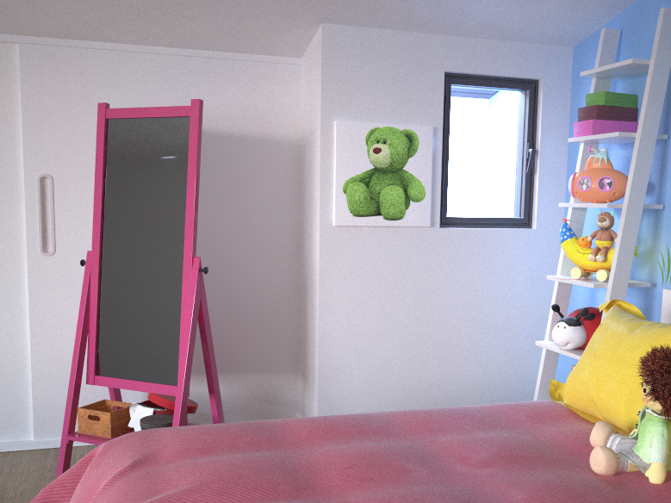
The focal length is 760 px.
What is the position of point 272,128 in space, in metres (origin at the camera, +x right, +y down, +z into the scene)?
(-0.29, -0.56, 3.58)

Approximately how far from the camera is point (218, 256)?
11.6 ft

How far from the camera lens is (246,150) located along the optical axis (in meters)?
3.55

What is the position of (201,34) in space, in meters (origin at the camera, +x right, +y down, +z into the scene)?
(-0.56, -0.91, 3.31)

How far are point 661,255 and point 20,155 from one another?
8.75ft

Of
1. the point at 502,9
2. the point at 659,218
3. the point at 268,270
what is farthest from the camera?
the point at 268,270

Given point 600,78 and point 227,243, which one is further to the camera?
point 227,243

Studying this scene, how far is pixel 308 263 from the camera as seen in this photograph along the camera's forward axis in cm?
348

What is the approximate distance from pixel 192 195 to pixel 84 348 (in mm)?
787

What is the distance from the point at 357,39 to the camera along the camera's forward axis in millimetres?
3285

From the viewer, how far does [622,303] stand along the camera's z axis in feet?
8.28

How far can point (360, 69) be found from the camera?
330cm

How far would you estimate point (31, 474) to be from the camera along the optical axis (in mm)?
3067

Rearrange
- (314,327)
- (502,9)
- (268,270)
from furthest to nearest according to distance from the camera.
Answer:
(268,270), (314,327), (502,9)

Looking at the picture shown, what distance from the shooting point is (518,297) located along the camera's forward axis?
11.8 ft

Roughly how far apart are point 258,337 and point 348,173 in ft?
2.99

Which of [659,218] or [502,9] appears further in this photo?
[502,9]

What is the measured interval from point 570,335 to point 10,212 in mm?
2380

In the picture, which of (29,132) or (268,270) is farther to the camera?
(268,270)

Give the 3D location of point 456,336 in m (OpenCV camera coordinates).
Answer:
(0.56, 0.39, 3.51)

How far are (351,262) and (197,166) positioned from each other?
800 millimetres

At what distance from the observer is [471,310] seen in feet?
11.6

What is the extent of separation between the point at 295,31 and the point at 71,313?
5.10 ft
